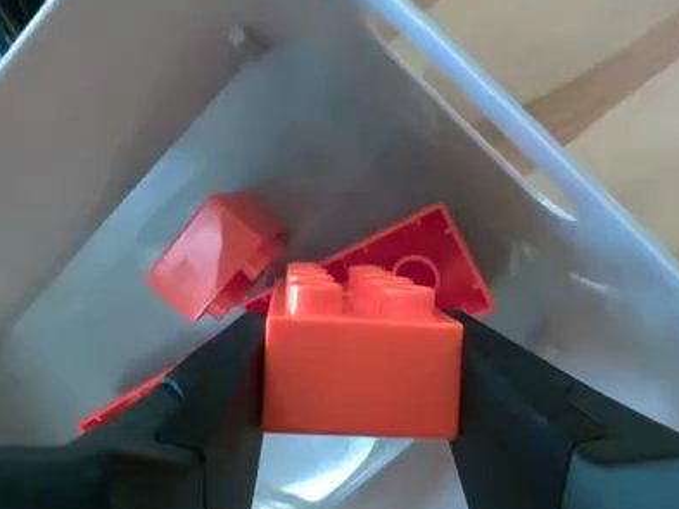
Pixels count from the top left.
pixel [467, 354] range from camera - 9 cm
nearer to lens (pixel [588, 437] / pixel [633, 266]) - Pixel [588, 437]
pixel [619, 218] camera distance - 9 cm
